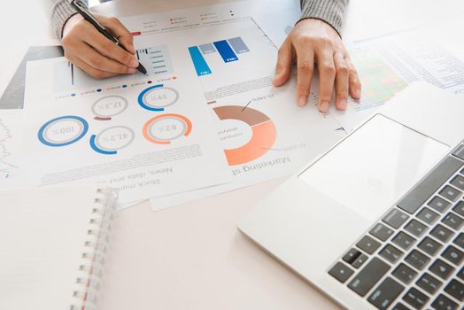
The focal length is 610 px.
Prompt: What distance is the spot at pixel (231, 121) from the camera at in millimeters? No need to be exact.
Response: ~769 mm

Prompt: Okay, the keyboard key seen at (429, 184) versus the spot at pixel (219, 49): which one's closer to the camera?
Response: the keyboard key seen at (429, 184)

Prompt: What is the distance between the camera and the spot at pixel (322, 119) in millimeters? No need to be exact.
Response: ~771 mm

Prompt: How far is the spot at pixel (219, 49) from the keyboard key seen at (429, 184) in millimeters? No need to be exact.
Response: ~382 mm

Prompt: What is the distance between the camera and the spot at pixel (457, 47) in millimeters? No need to be exact.
Response: ~879 mm

Prompt: How much distance lies between the spot at pixel (231, 121) and the spot at pixel (457, 47), point to point in millimeters? No need to be exact.
Response: ~362 mm

